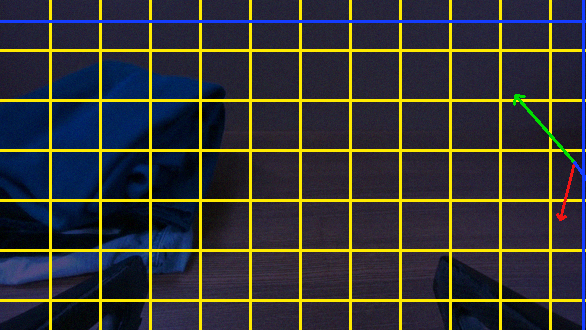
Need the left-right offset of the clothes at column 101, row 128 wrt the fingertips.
left 19.9 cm
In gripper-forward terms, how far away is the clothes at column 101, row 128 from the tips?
22.0 cm
